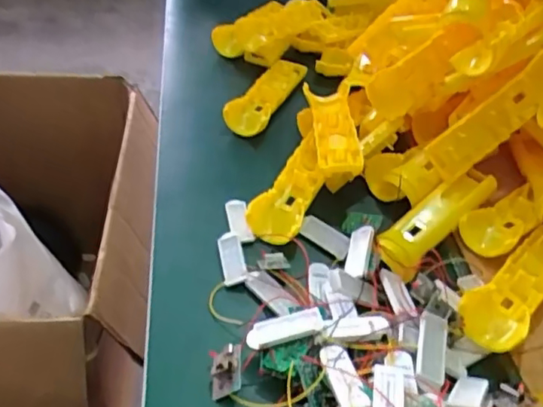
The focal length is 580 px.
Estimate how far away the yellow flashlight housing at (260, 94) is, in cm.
71.0
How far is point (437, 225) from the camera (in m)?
0.535
